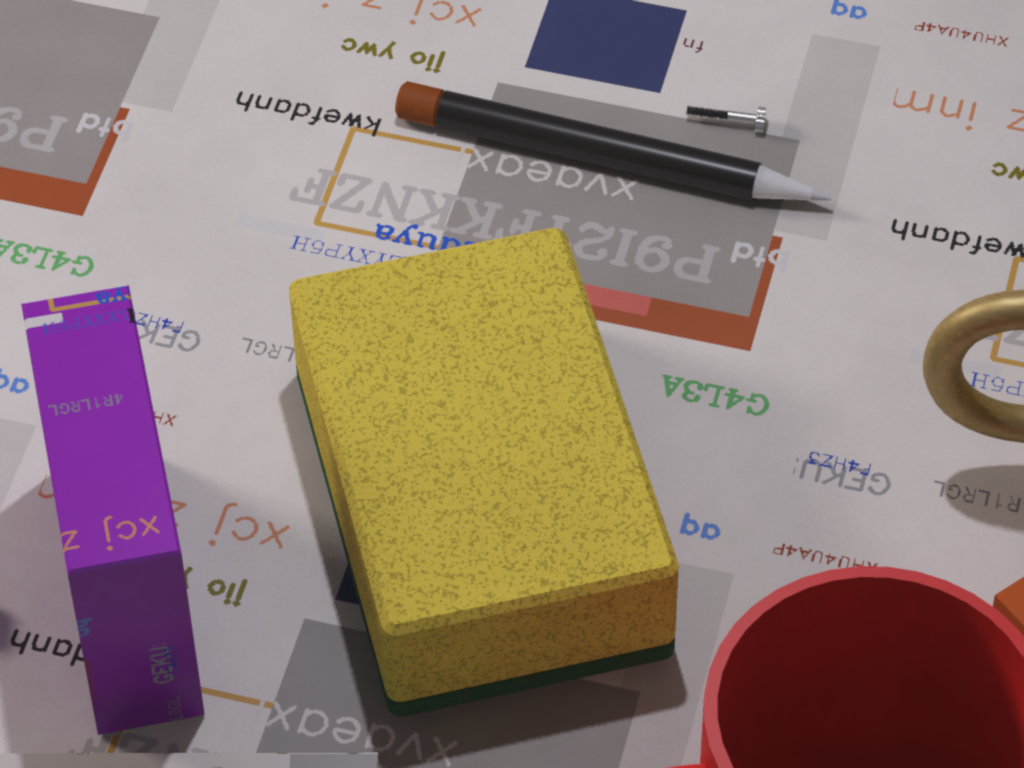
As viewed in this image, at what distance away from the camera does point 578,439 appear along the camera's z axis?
90.4cm

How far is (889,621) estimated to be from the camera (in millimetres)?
833

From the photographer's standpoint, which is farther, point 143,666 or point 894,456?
point 894,456

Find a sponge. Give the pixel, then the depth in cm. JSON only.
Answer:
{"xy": [482, 472], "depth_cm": 89.8}

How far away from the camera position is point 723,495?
942 millimetres

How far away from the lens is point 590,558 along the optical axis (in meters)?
0.882

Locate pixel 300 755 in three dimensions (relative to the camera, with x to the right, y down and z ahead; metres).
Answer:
(-0.052, 0.091, 0.884)

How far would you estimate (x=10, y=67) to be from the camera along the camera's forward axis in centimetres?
103.6

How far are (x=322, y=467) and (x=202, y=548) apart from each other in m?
0.038

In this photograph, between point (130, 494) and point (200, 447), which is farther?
point (200, 447)

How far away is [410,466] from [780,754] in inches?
4.58

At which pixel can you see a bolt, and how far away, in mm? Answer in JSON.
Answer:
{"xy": [732, 115], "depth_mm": 1015}

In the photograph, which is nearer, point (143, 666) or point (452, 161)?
point (143, 666)

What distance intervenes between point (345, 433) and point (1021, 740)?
191 millimetres

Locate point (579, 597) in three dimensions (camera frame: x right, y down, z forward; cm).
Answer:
(1.6, 5.2, 87.8)

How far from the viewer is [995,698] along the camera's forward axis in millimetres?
831

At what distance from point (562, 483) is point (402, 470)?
0.131 feet

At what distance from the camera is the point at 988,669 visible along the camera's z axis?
826 millimetres

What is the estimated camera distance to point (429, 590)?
0.877m
